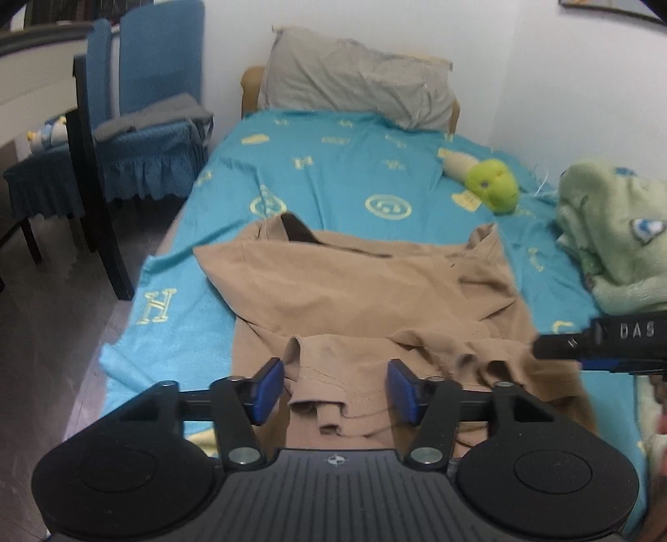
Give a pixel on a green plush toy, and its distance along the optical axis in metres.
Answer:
[491, 184], 0.524 metres

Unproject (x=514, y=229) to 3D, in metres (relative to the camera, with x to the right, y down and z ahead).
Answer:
(0.336, -0.116, 0.512)

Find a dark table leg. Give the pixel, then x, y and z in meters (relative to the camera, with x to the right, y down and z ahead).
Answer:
(100, 217), at (-0.593, -0.184, 0.599)

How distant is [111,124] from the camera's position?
71.0cm

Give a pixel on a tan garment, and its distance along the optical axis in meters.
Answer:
(354, 292), 0.256 meters

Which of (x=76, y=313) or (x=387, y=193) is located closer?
(x=387, y=193)

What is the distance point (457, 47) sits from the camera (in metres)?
0.93

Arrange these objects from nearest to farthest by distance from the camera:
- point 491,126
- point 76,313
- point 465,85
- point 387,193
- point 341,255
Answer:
1. point 341,255
2. point 387,193
3. point 76,313
4. point 465,85
5. point 491,126

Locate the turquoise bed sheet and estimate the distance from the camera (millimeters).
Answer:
[341,167], 562 millimeters

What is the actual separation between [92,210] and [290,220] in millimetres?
636

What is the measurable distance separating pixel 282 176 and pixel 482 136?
1180 mm

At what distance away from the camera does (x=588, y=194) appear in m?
0.38

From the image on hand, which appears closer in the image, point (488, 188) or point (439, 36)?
point (488, 188)

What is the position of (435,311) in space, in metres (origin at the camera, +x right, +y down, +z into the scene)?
(0.088, 0.018, 0.267)

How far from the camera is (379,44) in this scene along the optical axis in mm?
924

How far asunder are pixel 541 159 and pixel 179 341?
4.221 ft

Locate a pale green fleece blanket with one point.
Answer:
(616,234)

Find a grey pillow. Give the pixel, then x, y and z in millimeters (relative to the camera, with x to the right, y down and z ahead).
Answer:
(358, 79), at (70, -681, 839)

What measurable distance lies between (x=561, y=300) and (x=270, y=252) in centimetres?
39.7

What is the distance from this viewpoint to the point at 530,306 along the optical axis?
1.048 feet

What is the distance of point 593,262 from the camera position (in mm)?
384

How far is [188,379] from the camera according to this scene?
0.695ft

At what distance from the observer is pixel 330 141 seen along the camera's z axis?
698mm
